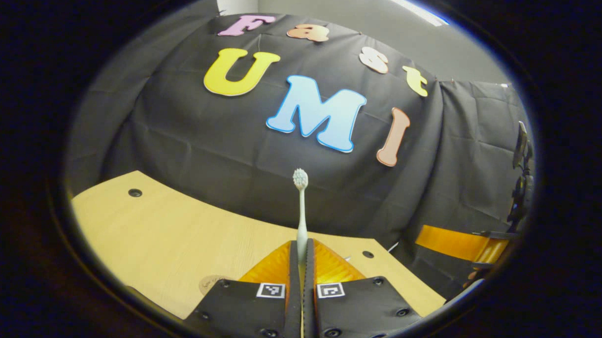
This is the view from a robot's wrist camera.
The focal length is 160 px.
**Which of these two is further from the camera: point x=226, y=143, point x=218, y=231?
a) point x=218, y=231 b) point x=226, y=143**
b

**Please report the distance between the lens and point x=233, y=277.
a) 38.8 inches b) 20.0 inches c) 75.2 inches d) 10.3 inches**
d

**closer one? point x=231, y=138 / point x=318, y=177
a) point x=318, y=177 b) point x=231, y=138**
b

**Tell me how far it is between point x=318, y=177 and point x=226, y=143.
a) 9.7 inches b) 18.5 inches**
b

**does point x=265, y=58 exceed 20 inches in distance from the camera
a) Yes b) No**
a

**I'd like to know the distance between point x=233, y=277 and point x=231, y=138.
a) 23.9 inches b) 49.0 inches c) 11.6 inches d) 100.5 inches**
a

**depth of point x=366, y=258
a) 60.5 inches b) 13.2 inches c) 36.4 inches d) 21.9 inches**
d

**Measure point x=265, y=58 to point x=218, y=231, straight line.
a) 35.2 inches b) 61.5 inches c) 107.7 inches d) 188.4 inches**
a

